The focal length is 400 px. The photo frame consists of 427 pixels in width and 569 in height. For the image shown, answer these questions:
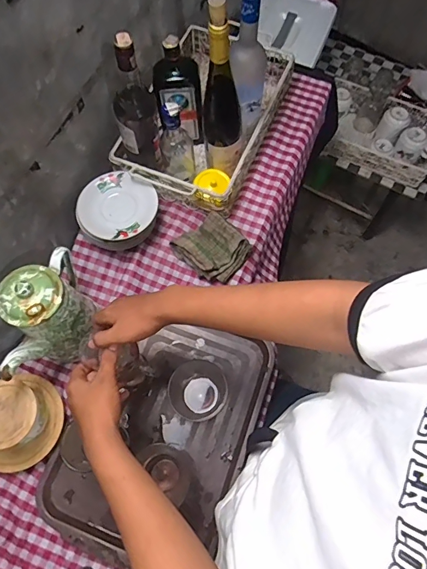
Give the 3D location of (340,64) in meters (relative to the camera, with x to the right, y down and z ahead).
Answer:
(0.478, -0.828, 1.520)

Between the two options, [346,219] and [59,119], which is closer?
[59,119]

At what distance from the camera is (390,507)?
236 millimetres

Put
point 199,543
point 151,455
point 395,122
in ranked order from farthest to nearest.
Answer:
1. point 395,122
2. point 151,455
3. point 199,543

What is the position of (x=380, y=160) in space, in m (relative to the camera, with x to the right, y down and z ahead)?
(0.534, -0.394, 1.286)

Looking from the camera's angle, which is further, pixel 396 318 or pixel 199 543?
pixel 199 543

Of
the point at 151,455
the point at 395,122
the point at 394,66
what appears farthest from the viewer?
the point at 394,66

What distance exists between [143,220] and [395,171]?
93.1 cm

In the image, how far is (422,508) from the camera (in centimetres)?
21.6

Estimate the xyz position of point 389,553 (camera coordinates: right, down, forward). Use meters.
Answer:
(0.098, 0.149, 0.224)

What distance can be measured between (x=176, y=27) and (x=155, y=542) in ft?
3.273

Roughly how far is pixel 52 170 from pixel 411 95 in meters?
1.211

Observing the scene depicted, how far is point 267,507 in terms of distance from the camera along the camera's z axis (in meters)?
0.361

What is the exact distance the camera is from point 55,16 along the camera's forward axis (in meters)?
0.583

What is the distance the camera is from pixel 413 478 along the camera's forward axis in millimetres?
231

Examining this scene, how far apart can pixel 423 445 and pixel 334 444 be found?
12.2 centimetres

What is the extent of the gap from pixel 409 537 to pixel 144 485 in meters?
0.295

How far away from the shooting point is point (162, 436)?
71.1cm

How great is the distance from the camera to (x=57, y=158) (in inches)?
27.77

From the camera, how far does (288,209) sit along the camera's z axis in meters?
0.953

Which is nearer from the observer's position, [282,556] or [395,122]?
[282,556]

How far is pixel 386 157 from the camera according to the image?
127.6 cm

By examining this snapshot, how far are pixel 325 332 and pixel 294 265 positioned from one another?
132.6 centimetres
